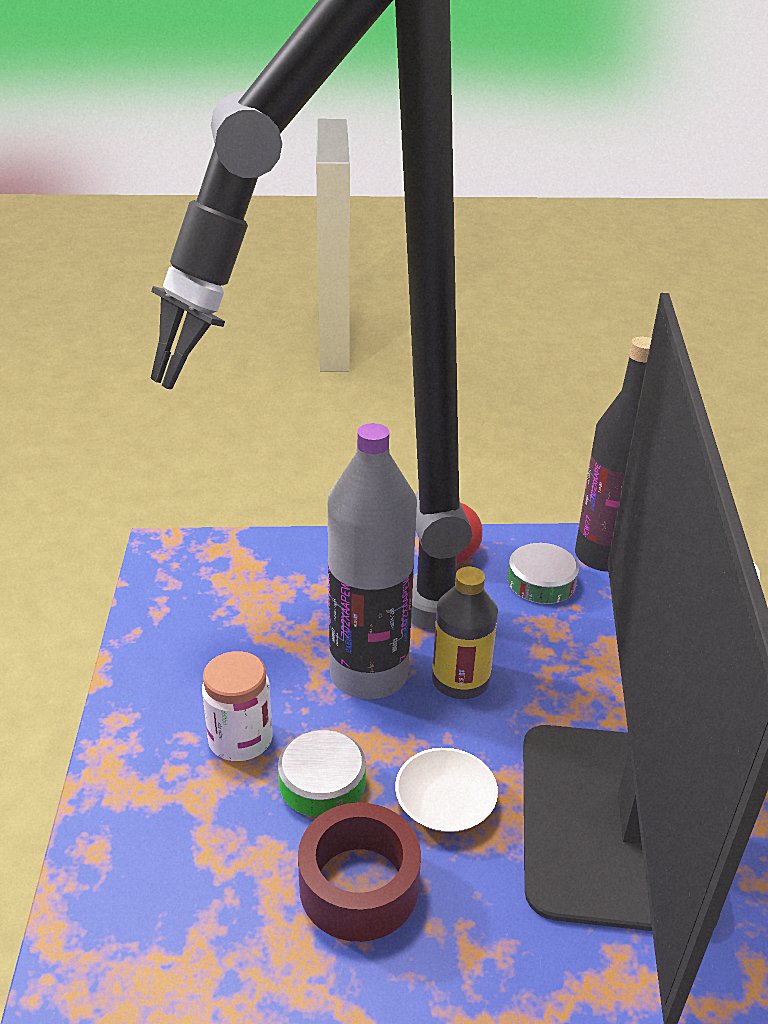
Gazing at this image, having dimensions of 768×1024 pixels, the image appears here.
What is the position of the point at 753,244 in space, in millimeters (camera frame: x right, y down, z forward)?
(1802, -1304, 4822)

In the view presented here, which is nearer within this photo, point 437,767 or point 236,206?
point 236,206

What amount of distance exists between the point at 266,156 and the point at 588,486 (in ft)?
1.875

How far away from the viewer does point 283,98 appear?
83.7 cm

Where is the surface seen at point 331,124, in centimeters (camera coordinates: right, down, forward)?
(-19.0, -140.3, 358.0)

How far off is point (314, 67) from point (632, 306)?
3591mm

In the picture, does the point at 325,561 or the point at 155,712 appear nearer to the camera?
the point at 155,712

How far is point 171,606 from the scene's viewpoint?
1.184 meters

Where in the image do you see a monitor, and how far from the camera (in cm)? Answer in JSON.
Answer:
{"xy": [671, 701], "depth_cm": 72.5}

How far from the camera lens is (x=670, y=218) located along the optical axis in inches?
200.75

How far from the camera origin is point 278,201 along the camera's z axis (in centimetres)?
518.0

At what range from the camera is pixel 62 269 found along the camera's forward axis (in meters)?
4.386

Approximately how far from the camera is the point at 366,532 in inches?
36.90

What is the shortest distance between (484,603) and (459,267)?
3697 millimetres

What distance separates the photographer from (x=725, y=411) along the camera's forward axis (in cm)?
348.6

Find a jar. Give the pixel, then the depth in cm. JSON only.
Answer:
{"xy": [237, 706], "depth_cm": 94.8}

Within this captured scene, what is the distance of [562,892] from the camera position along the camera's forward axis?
0.874m

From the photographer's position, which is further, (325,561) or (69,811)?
(325,561)

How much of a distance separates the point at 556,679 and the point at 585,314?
3.250 meters
